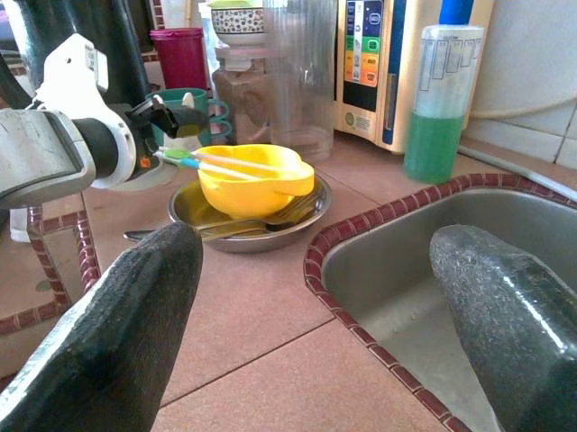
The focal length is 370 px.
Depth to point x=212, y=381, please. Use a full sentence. The camera sees point x=212, y=381 at a depth of 22.1 centimetres.
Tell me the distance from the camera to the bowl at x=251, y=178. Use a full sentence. The distance between the lens and the bowl at x=251, y=178 is 34.5 centimetres.
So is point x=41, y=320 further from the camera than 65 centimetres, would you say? no
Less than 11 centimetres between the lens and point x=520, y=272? yes
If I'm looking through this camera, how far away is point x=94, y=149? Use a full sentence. The depth of point x=94, y=149 is 25.3 centimetres.
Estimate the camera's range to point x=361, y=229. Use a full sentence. The estimated depth of point x=361, y=229 from the camera is 37.0 centimetres.
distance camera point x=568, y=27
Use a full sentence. Looking through the camera, point x=568, y=27 is about 42.5 centimetres away.
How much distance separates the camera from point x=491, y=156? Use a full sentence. From the look of it, point x=491, y=156 is 47.8 centimetres from the camera.
